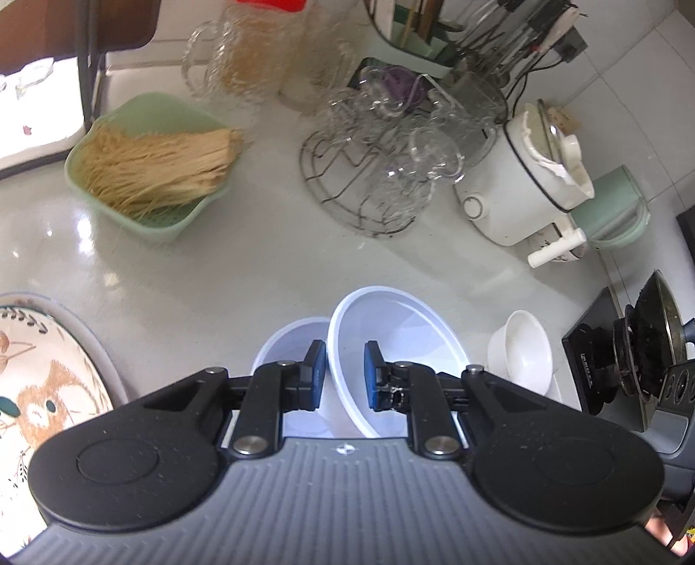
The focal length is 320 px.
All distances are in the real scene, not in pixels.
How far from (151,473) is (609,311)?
3.243 ft

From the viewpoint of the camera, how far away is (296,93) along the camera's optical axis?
0.394 metres

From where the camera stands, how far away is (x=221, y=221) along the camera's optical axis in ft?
0.987

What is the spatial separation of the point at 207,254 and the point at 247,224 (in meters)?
0.052

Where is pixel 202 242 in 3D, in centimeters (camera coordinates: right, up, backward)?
(-13.5, 2.8, -28.3)

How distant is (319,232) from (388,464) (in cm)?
30.7

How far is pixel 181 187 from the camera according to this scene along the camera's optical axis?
22.3cm

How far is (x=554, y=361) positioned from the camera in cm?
46.8

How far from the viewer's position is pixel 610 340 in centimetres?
57.0

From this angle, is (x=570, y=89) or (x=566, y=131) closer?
(x=570, y=89)

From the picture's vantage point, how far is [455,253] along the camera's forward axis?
17.42 inches

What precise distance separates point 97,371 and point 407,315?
21.2cm

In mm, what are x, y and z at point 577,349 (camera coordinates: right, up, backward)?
(446, -149, -503)

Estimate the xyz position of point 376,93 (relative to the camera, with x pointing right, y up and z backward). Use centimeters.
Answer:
(3.0, 18.3, -29.8)

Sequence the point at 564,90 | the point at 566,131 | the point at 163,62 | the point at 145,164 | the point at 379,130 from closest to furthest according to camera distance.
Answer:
1. the point at 145,164
2. the point at 379,130
3. the point at 163,62
4. the point at 564,90
5. the point at 566,131

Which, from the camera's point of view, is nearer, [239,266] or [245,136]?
[239,266]

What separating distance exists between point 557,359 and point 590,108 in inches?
32.72

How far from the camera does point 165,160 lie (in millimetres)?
219

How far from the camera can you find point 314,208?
359mm

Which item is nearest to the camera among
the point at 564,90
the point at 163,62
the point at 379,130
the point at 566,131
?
the point at 379,130

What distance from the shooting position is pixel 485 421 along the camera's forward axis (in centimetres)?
7.2

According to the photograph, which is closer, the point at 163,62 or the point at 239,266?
the point at 239,266

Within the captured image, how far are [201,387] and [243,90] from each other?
310mm
